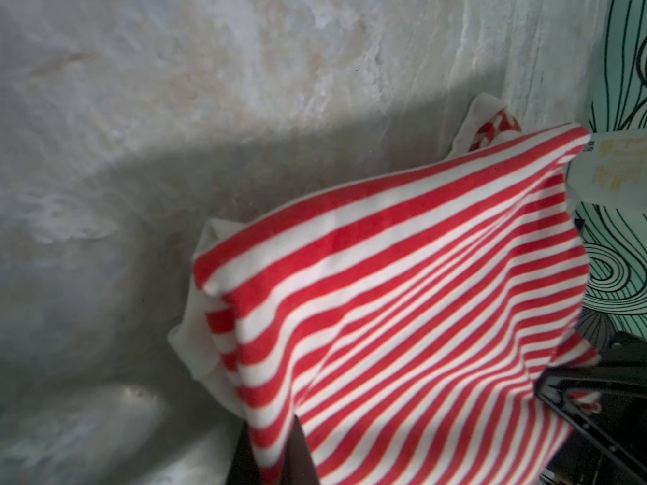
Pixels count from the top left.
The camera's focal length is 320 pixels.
### How much greater is the camera distance to pixel [457, 453] than to pixel [75, 107] (cm)? Number only.
11

### Please tell me the depth of pixel [561, 82] as seen from the camera. In cm, please. Number only.
30

### Please report the distance between the lens and pixel [159, 246]. In cm, please. Number only.
7

### In terms of distance from the camera, does pixel [472, 272] exceed pixel [107, 92]? (Y/N)
Y.

